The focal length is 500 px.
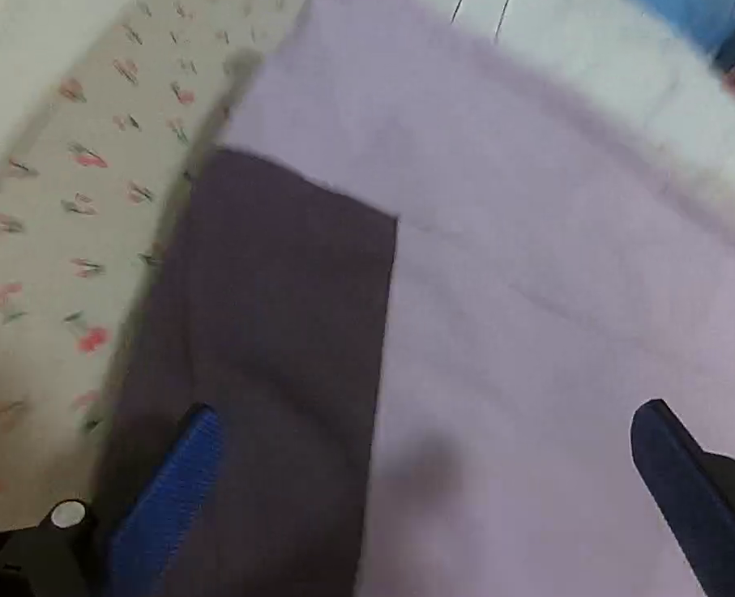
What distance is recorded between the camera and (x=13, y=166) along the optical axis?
0.602ft

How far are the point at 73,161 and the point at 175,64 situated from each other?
0.106m

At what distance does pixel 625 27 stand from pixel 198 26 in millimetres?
685

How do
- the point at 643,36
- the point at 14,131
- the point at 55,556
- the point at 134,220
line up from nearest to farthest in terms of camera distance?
the point at 55,556 → the point at 14,131 → the point at 134,220 → the point at 643,36

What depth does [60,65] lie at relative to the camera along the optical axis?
0.194 m

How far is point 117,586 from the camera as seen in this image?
0.202 feet

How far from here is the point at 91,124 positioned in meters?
0.221

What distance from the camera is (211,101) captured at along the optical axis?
27.6cm

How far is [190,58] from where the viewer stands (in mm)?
282

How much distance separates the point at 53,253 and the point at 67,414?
2.73 inches

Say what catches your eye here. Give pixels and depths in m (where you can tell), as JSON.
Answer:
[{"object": "floral sheet", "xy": [100, 181], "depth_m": 0.214}, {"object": "lilac garment", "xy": [570, 311]}]

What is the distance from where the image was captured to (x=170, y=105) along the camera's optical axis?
25.8 cm

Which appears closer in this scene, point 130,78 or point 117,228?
point 117,228

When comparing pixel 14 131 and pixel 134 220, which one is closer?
pixel 14 131

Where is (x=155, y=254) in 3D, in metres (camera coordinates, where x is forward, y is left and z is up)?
(0.216, 0.098, 0.019)

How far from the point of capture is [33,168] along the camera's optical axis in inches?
7.54

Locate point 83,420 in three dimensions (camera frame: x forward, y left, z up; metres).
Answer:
(0.167, 0.110, -0.047)

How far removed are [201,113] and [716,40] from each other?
111.8cm
